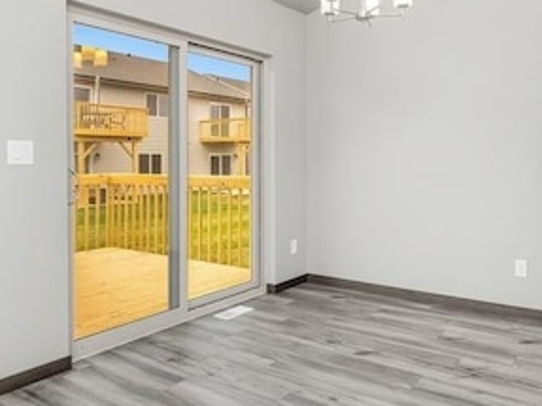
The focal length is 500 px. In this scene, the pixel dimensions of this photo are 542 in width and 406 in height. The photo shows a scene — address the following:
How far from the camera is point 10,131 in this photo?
9.01 feet

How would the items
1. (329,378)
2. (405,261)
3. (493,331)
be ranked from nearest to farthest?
(329,378) < (493,331) < (405,261)

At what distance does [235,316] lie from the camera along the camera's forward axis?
3.99 meters

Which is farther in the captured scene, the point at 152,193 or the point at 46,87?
the point at 152,193

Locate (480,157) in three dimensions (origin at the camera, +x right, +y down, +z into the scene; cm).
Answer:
(162, -35, 374)

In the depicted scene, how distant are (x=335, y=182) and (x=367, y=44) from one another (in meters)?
1.27

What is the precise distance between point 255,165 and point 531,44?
7.96 ft

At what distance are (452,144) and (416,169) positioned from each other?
367 millimetres

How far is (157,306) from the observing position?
3865 mm

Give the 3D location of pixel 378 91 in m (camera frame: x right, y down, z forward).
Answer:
(0.95, -0.97, 4.24)

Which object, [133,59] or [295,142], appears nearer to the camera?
[133,59]

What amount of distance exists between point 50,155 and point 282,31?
240cm

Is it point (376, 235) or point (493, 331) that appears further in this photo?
point (376, 235)

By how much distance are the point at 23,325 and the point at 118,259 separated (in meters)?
2.02

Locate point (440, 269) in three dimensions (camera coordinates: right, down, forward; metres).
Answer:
(1.39, 0.52, 4.04)

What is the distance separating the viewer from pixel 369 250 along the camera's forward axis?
4.46m

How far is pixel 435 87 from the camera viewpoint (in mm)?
3915

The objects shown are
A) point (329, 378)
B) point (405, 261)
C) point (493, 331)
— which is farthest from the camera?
point (405, 261)

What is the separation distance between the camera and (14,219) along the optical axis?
9.23 ft

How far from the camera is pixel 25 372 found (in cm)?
292

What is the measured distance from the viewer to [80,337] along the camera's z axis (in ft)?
10.8

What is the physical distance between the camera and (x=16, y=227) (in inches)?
111

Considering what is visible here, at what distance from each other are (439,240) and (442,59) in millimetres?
1460
